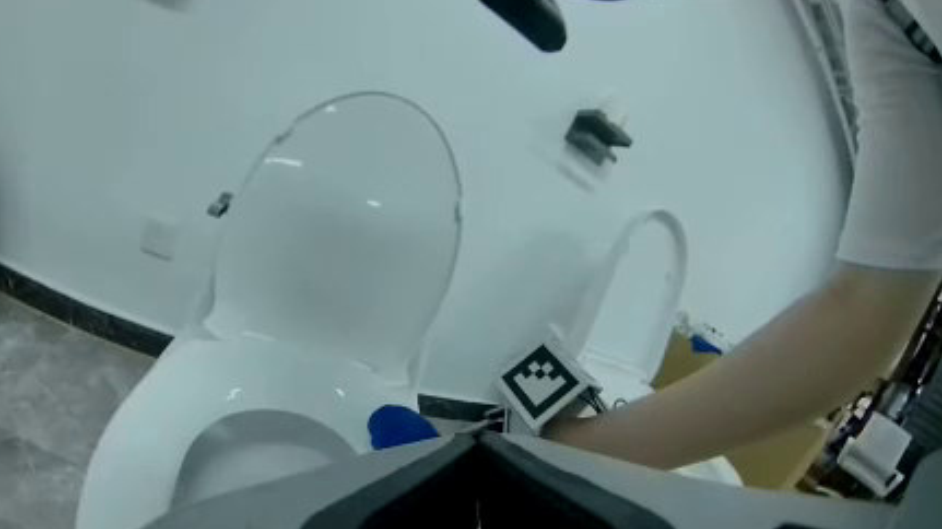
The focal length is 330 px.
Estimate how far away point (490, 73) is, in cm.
76.4
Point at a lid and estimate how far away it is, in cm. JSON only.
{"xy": [339, 230], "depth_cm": 47.1}
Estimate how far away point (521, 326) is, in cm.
110.3
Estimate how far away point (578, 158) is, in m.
0.937
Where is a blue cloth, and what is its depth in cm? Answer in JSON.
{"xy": [394, 425], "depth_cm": 35.7}
